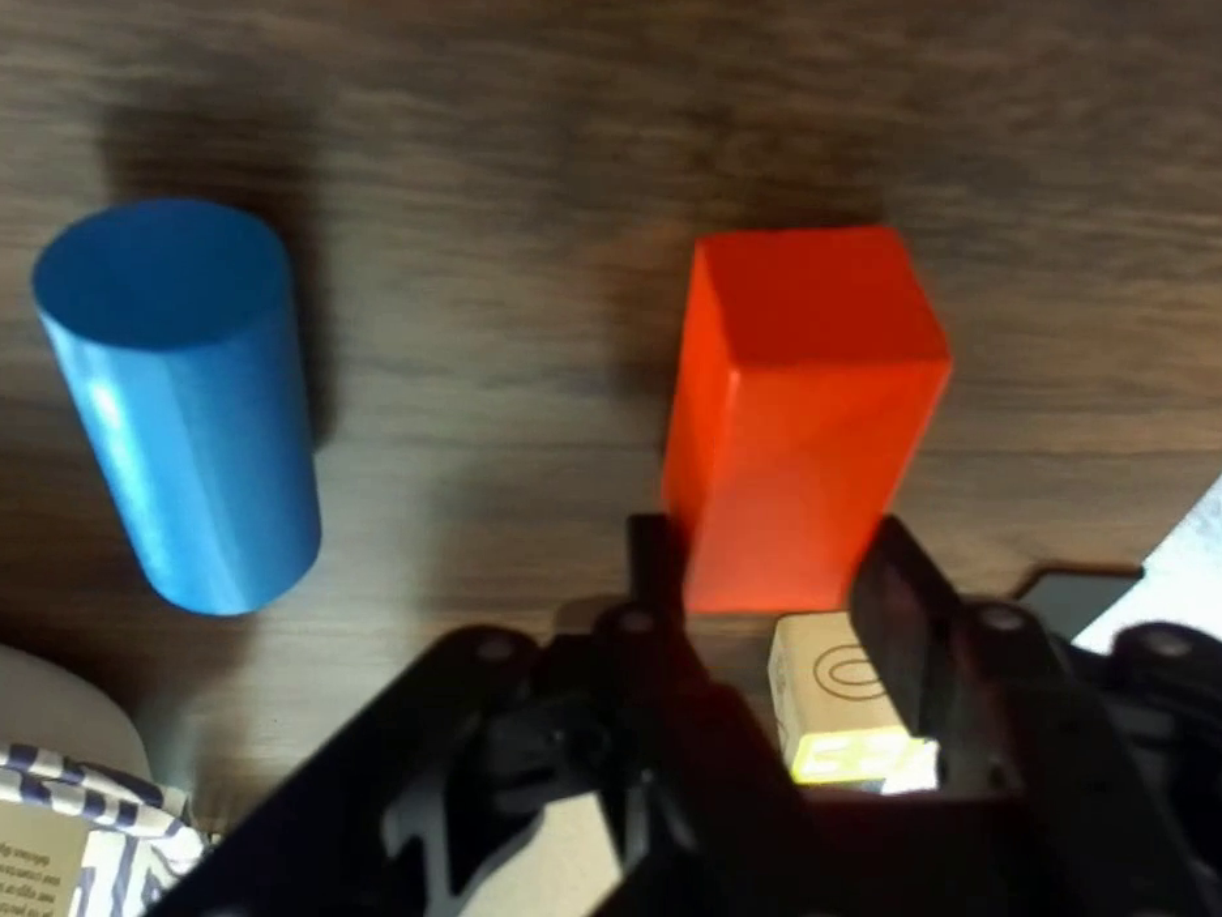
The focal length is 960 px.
The real width of the blue cylinder is roughly 0.028 m.
Taking its longest dimension, the blue cylinder measures about 0.064 m.
The camera is separated from the wooden block at (847,745) by 0.215 m.
The distance separating the orange block at (814,370) and the blue cylinder at (163,281) is roughly 0.081 m.
